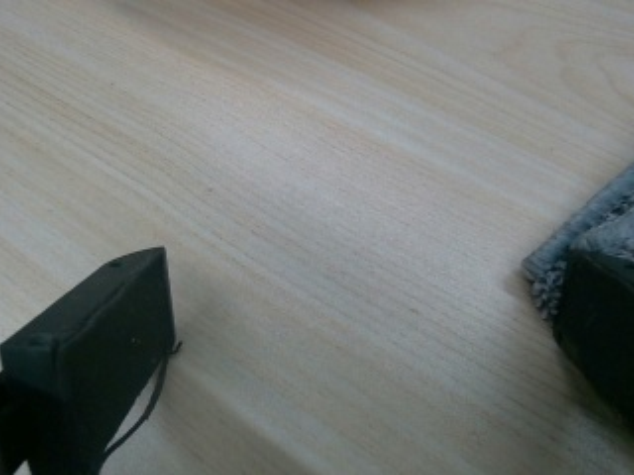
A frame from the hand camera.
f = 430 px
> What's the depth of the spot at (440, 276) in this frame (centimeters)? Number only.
10.6
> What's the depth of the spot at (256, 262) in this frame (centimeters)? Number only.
10.9
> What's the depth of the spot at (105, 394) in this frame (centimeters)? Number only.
6.2
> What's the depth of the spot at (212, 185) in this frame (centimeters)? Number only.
12.0
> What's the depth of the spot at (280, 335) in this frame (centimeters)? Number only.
10.0
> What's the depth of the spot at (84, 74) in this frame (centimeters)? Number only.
14.2
